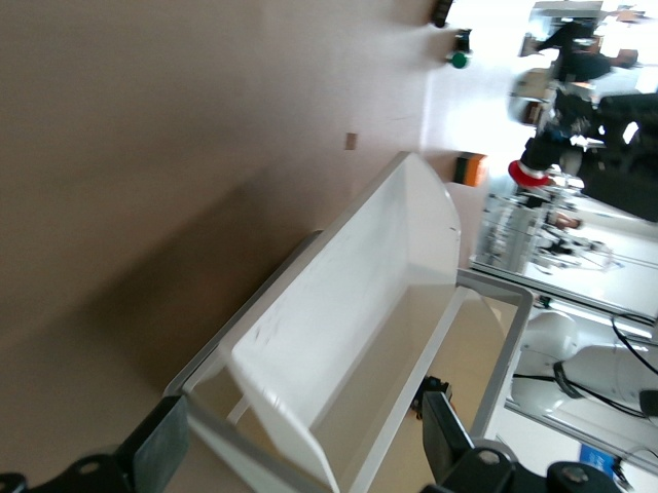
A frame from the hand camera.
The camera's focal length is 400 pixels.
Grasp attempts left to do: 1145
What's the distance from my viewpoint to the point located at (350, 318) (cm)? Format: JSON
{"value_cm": 38.4}
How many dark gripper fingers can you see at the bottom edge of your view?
Two
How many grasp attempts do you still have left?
1145 grasp attempts
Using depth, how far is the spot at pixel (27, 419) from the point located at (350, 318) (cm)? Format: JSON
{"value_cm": 26.8}
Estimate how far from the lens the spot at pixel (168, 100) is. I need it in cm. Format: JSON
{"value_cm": 31.8}
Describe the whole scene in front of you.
A white bin rests at an angle inside a larger grey-rimmed container on a smooth brown surface, and my dark gripper fingers reach in from the bottom of the view. A few small objects, including a green-topped one and an orange and black one, lie further along the surface. On the right, the bright background holds white rounded machine parts with black cables, along with other equipment.
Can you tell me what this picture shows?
It shows a white, open-topped container sitting tilted inside a larger grey-rimmed bin on a brown surface, with dark gripper fingers at the bottom edge and a bright, cluttered workspace behind.
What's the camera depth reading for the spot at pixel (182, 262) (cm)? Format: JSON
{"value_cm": 37.8}
